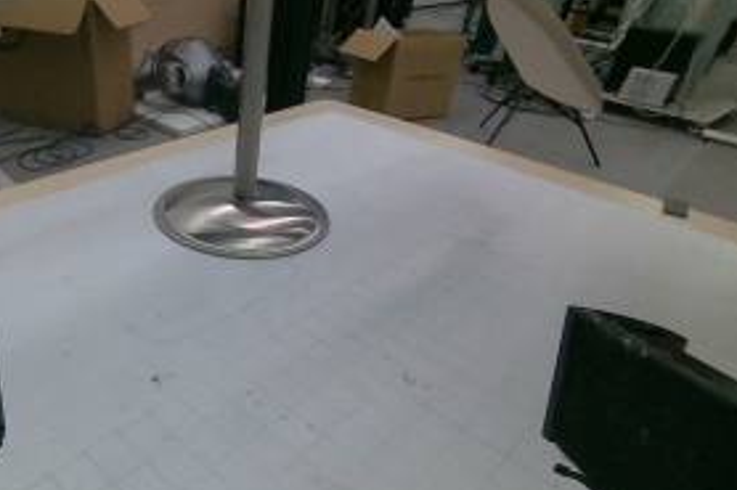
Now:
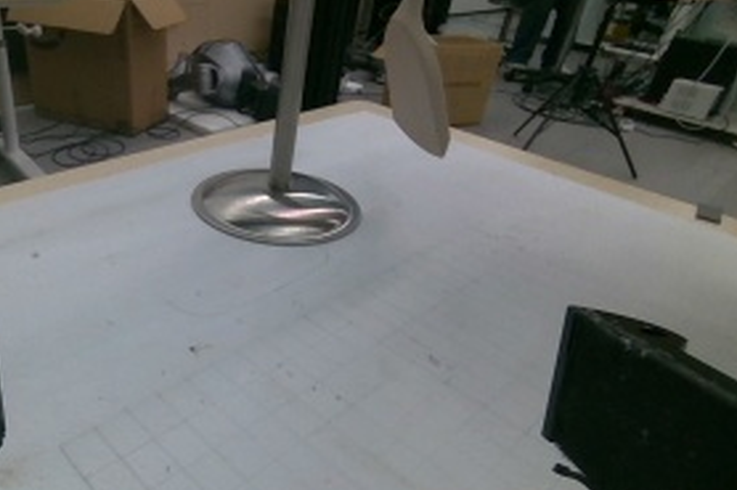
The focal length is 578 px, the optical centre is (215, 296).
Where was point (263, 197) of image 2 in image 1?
[228, 207]
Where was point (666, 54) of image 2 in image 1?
[623, 43]
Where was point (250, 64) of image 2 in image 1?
[217, 62]
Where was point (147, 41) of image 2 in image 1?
[110, 40]
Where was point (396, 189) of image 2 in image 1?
[365, 193]
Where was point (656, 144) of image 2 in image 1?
[616, 132]
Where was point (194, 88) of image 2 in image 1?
[161, 87]
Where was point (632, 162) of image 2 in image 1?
[594, 151]
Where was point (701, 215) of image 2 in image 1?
[667, 210]
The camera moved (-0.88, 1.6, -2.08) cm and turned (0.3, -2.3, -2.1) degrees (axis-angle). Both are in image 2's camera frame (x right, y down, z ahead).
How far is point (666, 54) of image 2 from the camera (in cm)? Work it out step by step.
Match in image 1: (623, 43)
Lens distortion: small
Without the rotation = (623, 43) rotated by (-0.3, 2.3, 2.1) degrees = (667, 55)
Shift in x = 667 − 666 = 1 px, too small to triangulate
Depth by eye ≈ 294.3 cm
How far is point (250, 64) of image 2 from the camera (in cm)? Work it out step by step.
Match in image 1: (217, 62)
Lens distortion: small
Without the rotation = (217, 62) rotated by (-0.3, 2.3, 2.1) degrees = (249, 66)
Shift in y = 66 − 64 = 2 px, too small to triangulate
Depth by eye ≈ 267.4 cm
